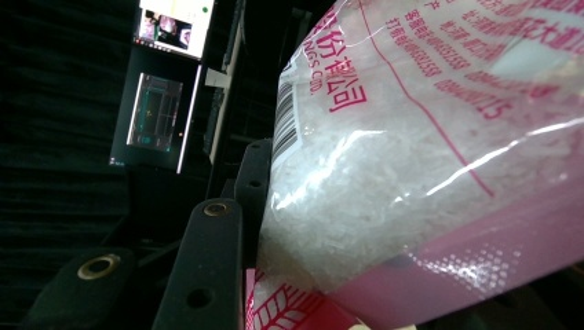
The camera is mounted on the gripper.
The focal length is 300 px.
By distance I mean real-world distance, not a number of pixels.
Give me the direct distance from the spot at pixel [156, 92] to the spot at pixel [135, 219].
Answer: Taking depth into account, the spot at pixel [156, 92] and the spot at pixel [135, 219] are 67.7 cm apart.
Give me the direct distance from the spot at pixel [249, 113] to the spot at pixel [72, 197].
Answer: Taking depth into account, the spot at pixel [249, 113] and the spot at pixel [72, 197] are 104.2 cm apart.
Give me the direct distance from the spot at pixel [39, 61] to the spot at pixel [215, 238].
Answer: Taking depth into account, the spot at pixel [39, 61] and the spot at pixel [215, 238] are 198.8 cm apart.
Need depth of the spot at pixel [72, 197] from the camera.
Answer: The spot at pixel [72, 197] sits 156.8 cm from the camera.
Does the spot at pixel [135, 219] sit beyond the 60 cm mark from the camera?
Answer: Yes
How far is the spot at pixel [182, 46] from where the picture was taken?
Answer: In this image, the depth of the spot at pixel [182, 46] is roughly 139.5 cm.
